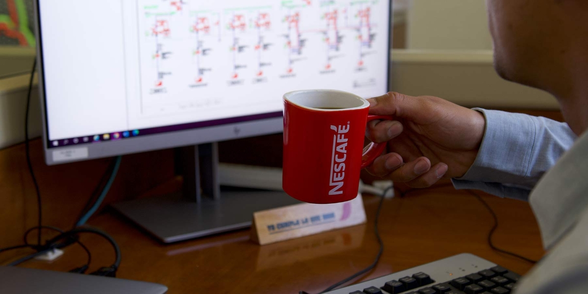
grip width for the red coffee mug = 96 millimetres
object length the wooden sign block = 142 millimetres
